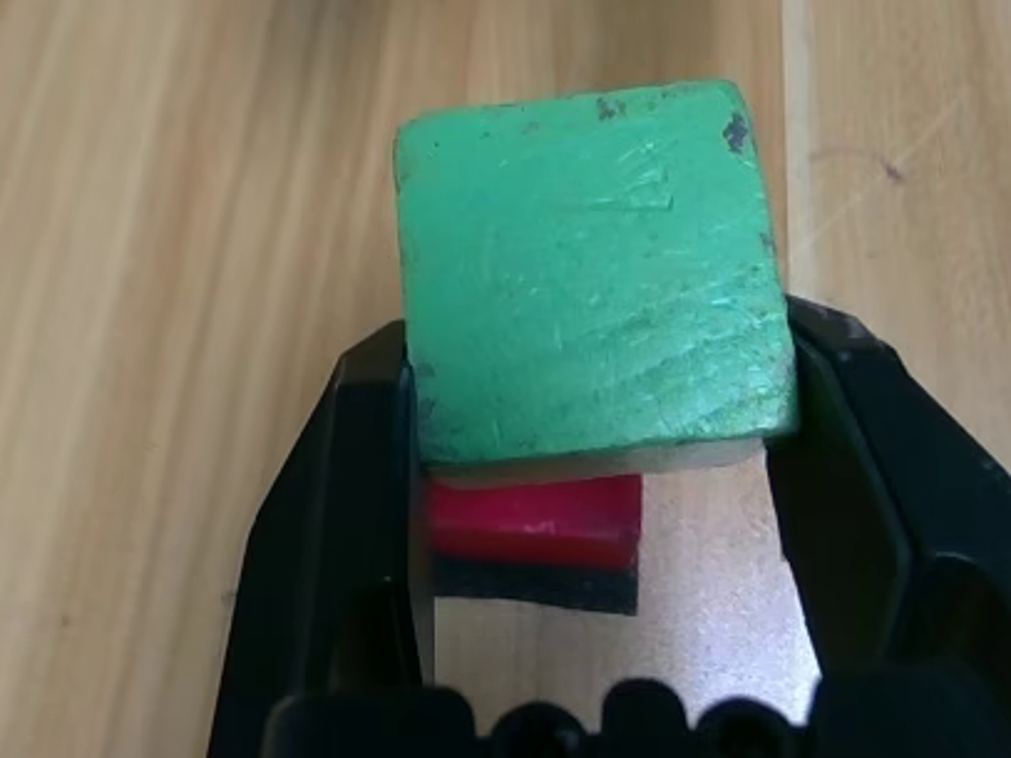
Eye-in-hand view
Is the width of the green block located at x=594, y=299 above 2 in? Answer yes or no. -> no
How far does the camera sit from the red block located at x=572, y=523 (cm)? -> 16.7 cm from the camera.
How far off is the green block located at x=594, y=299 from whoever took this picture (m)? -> About 0.106 m.
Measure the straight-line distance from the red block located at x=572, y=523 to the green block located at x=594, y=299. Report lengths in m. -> Around 0.072 m.
